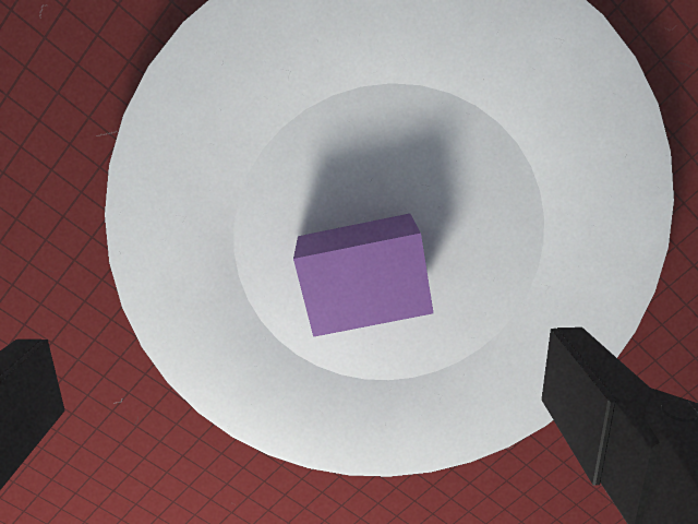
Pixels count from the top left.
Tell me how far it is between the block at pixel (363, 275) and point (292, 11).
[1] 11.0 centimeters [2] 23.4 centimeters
1
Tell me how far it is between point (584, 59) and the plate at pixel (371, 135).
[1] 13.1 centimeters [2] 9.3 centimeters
2
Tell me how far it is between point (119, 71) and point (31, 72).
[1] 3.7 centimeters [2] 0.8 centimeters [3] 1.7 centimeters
1
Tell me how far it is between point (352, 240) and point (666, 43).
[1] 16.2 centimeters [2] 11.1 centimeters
1
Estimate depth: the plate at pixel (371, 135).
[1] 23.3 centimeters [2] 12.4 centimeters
1
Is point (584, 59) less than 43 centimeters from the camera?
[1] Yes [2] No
1
